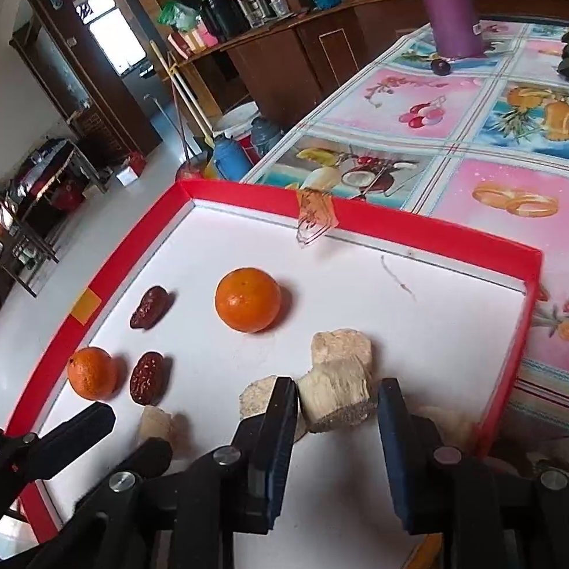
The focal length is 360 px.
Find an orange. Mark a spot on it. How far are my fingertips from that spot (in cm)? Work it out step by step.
Where the fingertips would meet: pixel (339, 393), depth: about 12.9 cm
Orange: pixel (248, 296), depth: about 16.4 cm
Forward = object depth - fingertip depth = 16.4 - 12.9 = 3.5 cm
Right of the fingertips: about -4.2 cm
Down from the fingertips: about -3.6 cm
Distance = sqrt(forward^2 + right^2 + down^2) = sqrt(3.5^2 + (-4.2)^2 + (-3.6)^2) = 6.5 cm
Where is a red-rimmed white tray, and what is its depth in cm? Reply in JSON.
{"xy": [442, 296], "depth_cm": 16.4}
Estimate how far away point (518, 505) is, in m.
0.062
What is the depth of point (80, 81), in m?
2.291
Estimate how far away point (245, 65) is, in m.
1.312
